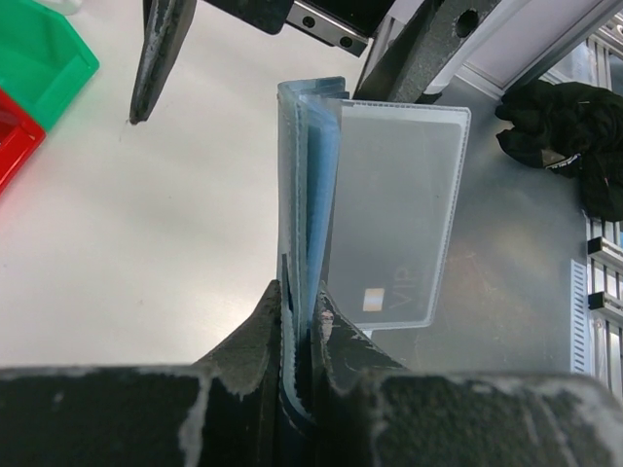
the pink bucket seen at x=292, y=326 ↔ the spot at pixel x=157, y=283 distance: can't see any pink bucket
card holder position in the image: x=305, y=185
